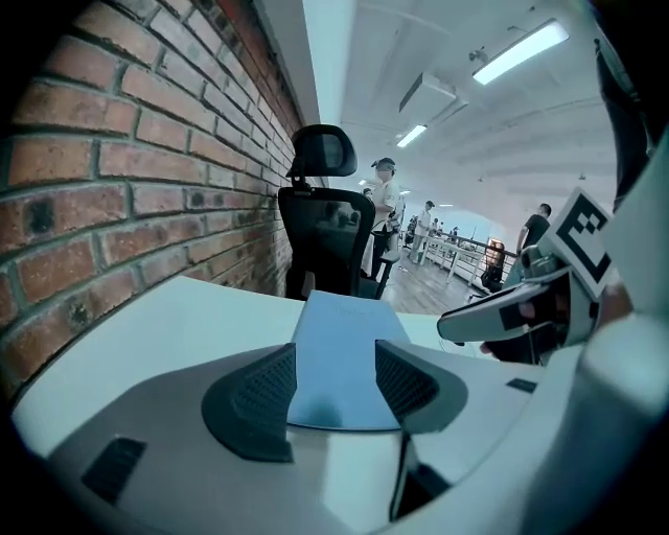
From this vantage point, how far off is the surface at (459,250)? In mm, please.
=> 2881 millimeters
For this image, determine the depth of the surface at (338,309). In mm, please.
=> 246 millimeters
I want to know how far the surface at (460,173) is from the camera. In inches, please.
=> 122.6 inches
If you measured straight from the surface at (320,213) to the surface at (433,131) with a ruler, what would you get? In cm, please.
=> 379.7 centimeters
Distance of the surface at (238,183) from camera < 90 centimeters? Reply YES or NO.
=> YES
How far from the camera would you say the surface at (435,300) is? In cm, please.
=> 206.5 centimeters
